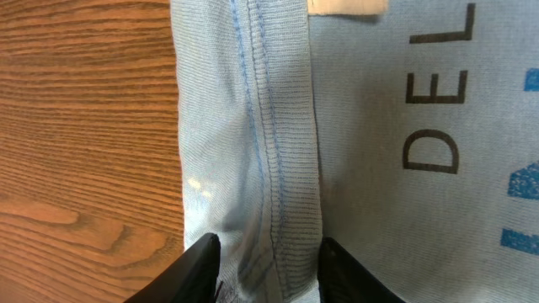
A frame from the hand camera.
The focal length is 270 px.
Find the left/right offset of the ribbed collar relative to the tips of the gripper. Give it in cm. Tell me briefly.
Looks like 0.6 centimeters to the right.

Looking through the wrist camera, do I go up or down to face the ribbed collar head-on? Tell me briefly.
Up, toward the ribbed collar.

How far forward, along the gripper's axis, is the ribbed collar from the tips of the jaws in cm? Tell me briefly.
Estimated 1.0 centimeters.

